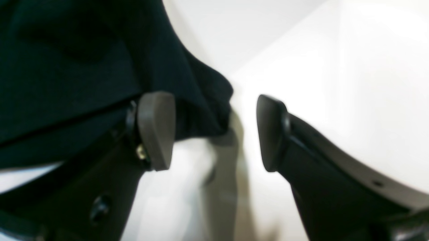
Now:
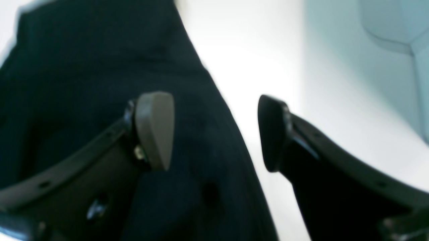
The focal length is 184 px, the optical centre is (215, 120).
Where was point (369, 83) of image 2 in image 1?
out of view
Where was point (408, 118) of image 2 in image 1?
out of view
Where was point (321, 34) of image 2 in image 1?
out of view
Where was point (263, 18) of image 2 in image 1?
out of view
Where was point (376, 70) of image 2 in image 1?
out of view
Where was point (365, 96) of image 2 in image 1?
out of view
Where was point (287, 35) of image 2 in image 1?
out of view
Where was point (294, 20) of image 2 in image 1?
out of view
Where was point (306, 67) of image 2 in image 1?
out of view
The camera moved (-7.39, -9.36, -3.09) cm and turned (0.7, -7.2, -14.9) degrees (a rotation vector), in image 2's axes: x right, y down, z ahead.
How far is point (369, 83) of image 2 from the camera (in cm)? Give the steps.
Same point in image 1: out of view, so can't triangulate
Estimated depth ≈ 19.5 cm
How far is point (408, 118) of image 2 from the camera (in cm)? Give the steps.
Same point in image 1: out of view, so can't triangulate
Estimated depth ≈ 18.8 cm
